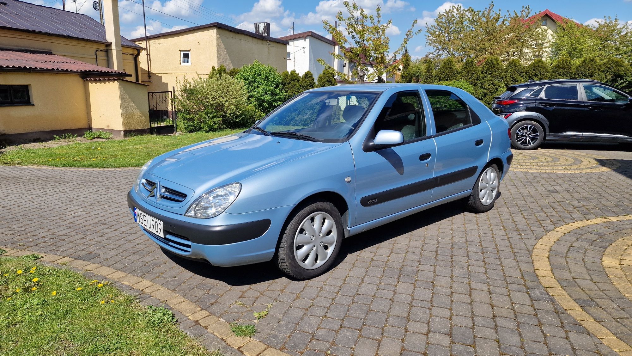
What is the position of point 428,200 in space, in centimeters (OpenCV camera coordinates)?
(131, 26, 488)

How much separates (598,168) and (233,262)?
28.8 feet

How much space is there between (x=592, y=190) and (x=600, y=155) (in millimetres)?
4464

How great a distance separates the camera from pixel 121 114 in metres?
14.4

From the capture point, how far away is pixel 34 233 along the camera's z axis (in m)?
5.11

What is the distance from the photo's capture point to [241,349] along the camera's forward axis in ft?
9.37

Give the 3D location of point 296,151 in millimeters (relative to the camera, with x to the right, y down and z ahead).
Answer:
(-178, -246, 3918)

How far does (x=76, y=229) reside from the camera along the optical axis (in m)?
5.29

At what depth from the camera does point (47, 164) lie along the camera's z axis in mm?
9648

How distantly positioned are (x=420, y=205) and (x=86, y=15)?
25.0 meters

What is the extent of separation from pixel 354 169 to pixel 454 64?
18.3m

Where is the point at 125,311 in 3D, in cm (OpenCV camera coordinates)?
(-147, 103, 325)

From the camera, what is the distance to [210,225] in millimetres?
3320

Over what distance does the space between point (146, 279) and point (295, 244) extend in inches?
56.6

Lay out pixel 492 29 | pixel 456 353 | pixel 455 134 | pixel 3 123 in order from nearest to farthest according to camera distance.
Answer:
pixel 456 353, pixel 455 134, pixel 3 123, pixel 492 29

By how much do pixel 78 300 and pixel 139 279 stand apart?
557 millimetres

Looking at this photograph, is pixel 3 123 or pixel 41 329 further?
pixel 3 123

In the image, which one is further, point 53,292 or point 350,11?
point 350,11

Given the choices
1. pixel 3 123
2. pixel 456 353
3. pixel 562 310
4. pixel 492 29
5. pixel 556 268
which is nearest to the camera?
pixel 456 353

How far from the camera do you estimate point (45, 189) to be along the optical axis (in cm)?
737

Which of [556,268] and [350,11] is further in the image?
[350,11]

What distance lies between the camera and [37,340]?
112 inches

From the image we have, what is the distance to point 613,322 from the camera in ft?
10.4
